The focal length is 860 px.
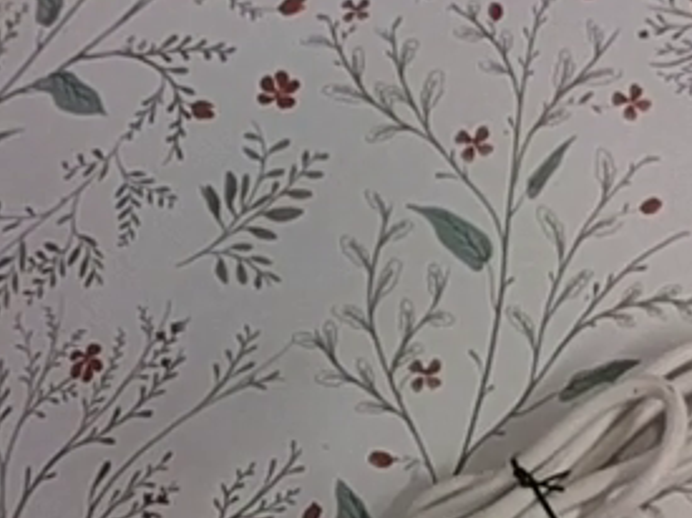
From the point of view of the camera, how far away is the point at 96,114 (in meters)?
0.342

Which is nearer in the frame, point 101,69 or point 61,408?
point 61,408

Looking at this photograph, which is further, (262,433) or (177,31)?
(177,31)

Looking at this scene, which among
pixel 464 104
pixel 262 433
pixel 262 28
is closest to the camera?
pixel 262 433

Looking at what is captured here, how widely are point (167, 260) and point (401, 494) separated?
12.2 cm

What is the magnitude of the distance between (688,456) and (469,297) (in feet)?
0.309

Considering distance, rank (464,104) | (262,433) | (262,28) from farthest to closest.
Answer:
(262,28) > (464,104) > (262,433)

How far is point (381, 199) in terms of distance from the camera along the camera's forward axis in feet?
1.027

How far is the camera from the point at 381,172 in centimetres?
31.6

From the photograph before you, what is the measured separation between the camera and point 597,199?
300mm

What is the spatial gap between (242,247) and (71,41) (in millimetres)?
128

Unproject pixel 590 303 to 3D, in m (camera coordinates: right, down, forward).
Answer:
(0.085, 0.015, 0.291)

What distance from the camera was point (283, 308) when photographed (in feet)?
1.011

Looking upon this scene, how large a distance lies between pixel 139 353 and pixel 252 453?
0.057 metres

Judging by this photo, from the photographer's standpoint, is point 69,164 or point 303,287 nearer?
point 303,287

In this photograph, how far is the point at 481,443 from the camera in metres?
0.284

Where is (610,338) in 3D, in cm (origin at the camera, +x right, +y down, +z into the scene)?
(9.1, 2.7, 28.7)

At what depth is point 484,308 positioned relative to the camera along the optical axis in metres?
0.296

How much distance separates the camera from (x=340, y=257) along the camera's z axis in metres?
0.310

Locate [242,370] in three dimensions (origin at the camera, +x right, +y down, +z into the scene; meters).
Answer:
(-0.037, 0.040, 0.304)

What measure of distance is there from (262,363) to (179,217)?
0.215 feet

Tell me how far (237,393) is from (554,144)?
0.481 feet

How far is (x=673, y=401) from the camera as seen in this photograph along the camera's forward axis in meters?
0.260
